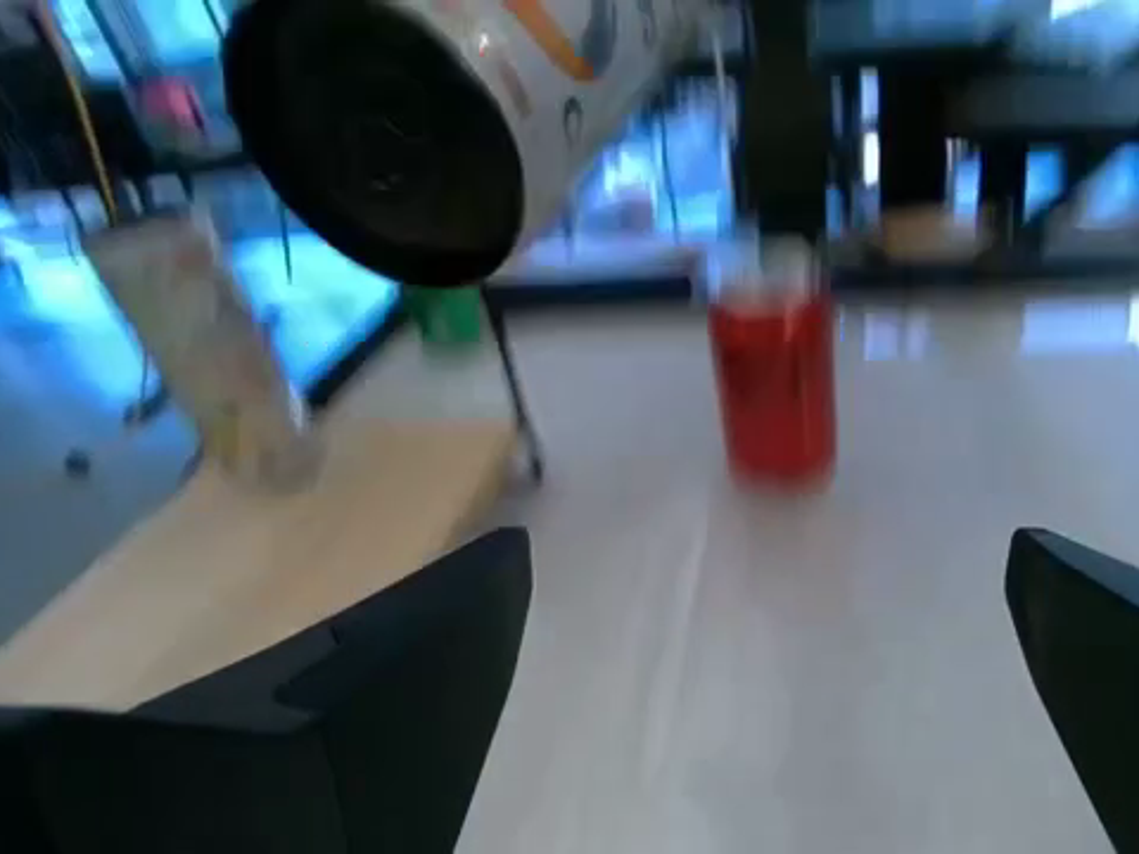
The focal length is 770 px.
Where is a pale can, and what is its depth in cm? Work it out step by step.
Location: (202, 345)
Opposite edges: (139, 221), (280, 490)
Span in pixels = sqrt((280 - 139)^2 + (490 - 221)^2) = 304 px
Physical span: about 15.2 cm
Distance = focal length * physical span / span in pixels = 770 * 15.2 / 304 = 38.5 cm
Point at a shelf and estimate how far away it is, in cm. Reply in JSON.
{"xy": [243, 558], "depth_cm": 38.6}
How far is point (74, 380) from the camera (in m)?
2.738
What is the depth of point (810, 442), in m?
0.418
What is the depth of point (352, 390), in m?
0.614
